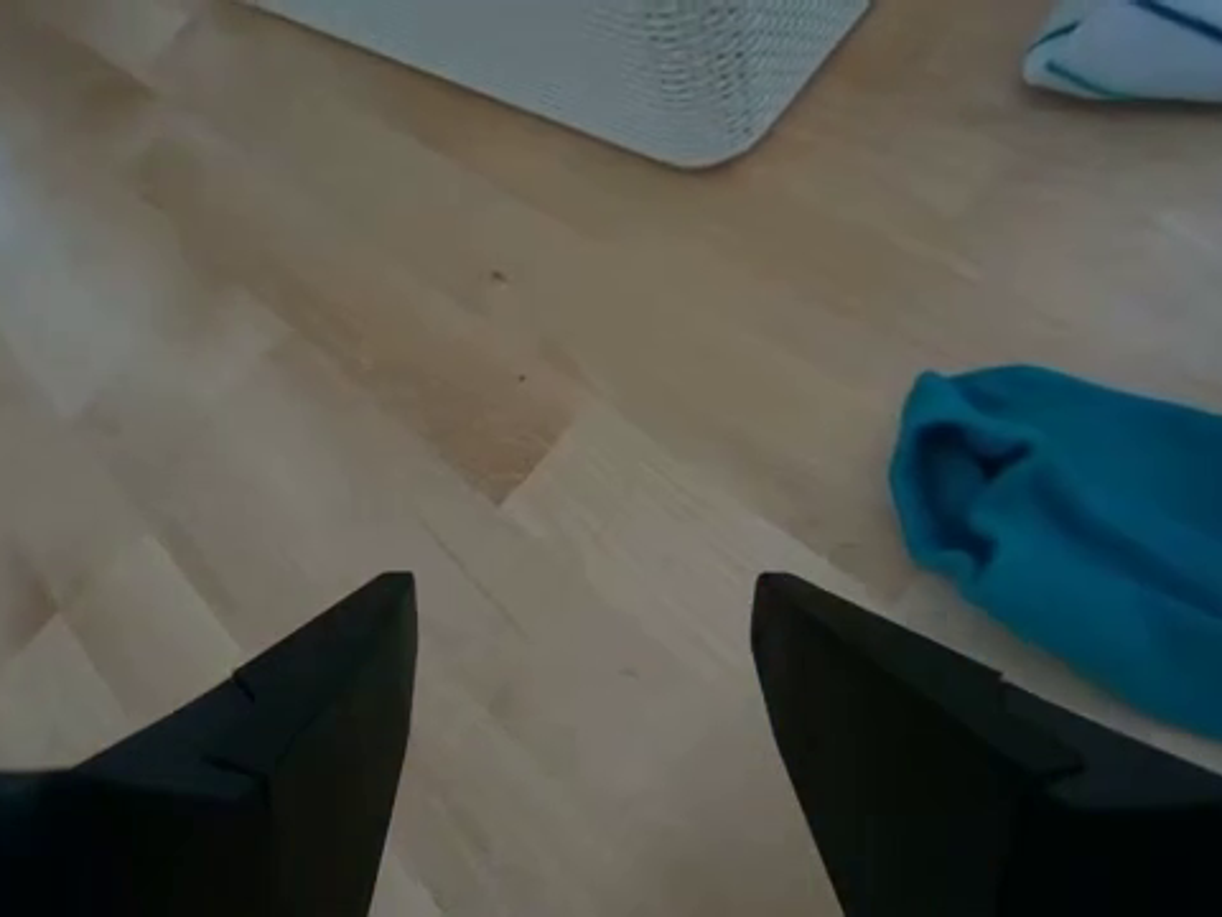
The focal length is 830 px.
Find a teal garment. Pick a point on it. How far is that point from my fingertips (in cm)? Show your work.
Where the fingertips would meet: pixel (582, 602), depth ≈ 10.9 cm
Teal garment: pixel (1106, 508), depth ≈ 18.3 cm
Forward = object depth - fingertip depth = 18.3 - 10.9 = 7.4 cm
Right of the fingertips ≈ 12.5 cm
Down from the fingertips ≈ -0.8 cm
Straight-line distance = sqrt(forward^2 + right^2 + down^2) = sqrt(7.4^2 + 12.5^2 + (-0.8)^2) = 14.5 cm
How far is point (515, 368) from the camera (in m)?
0.270
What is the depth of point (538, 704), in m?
0.224
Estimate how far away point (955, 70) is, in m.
0.255
